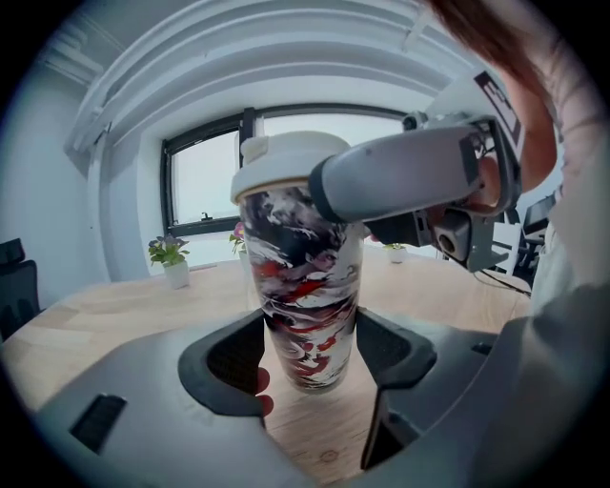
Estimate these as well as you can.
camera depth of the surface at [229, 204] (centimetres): 104.8
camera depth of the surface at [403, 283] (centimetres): 27.9
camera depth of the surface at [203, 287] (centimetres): 32.4
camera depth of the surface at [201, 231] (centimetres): 105.3
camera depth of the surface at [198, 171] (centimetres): 97.8
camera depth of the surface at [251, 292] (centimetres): 30.3
